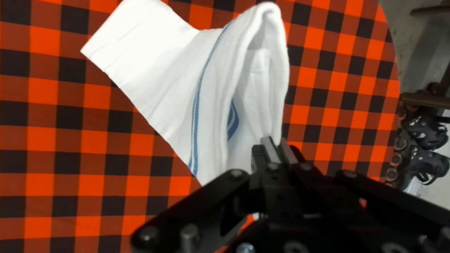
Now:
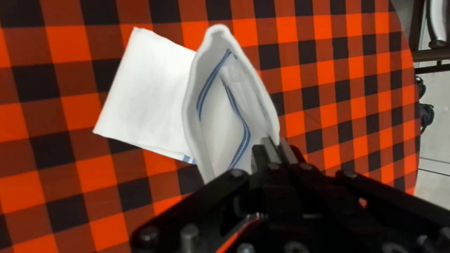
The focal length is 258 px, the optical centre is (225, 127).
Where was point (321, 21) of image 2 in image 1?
[314, 33]
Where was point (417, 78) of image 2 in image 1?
[442, 125]
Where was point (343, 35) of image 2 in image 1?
[333, 50]
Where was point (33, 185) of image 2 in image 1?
[53, 91]
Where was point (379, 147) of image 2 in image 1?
[343, 158]
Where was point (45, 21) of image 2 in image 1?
out of view
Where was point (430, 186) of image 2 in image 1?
hidden
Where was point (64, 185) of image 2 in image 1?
[73, 98]
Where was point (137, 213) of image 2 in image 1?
[118, 137]
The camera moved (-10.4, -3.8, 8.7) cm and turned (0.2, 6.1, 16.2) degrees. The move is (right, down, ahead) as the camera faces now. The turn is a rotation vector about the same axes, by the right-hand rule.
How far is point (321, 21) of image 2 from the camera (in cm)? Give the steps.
Same point in image 1: (314, 33)
Lens distortion: small
Without the rotation = (314, 33) rotated by (-0.2, -6.1, -16.2) degrees = (256, 20)
Shift in x = 256 - 321 = -65 px
Pixels from centre = 256 - 225 = 31 px
Depth = (focal length * move right - pixels from centre * move ahead) / shift = (258 * (-10.4) - 31 * 8.7) / (-65) = (-2683.2 - 269.7) / (-65) = -2952.9 / (-65) = 45.4 cm
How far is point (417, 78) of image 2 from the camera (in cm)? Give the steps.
Same point in image 1: (442, 125)
Lens distortion: small
Without the rotation = (442, 125) rotated by (-0.2, -6.1, -16.2) degrees = (391, 74)
Shift in x = 391 - 417 = -26 px
Pixels from centre = 391 - 225 = 166 px
Depth = (focal length * move right - pixels from centre * move ahead) / shift = (258 * (-10.4) - 166 * 8.7) / (-26) = (-2683.2 - 1444.2) / (-26) = -4127.4 / (-26) = 158.7 cm
